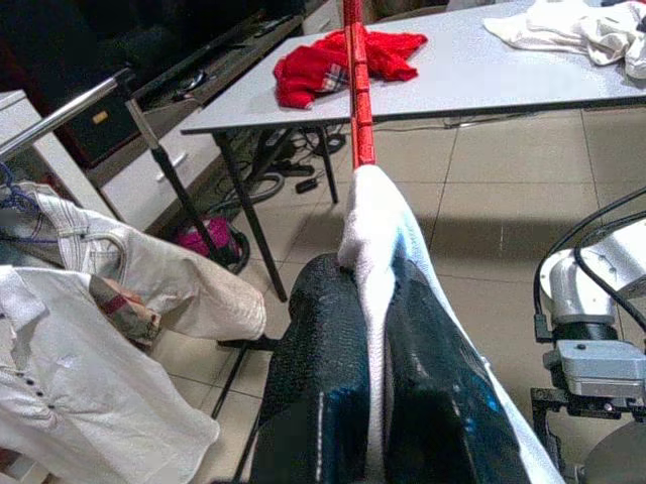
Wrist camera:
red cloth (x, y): column 332, row 61
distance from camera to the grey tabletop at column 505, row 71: 32.9 inches
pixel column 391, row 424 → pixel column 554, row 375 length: 13.8 inches
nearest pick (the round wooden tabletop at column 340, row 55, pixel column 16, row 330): not visible
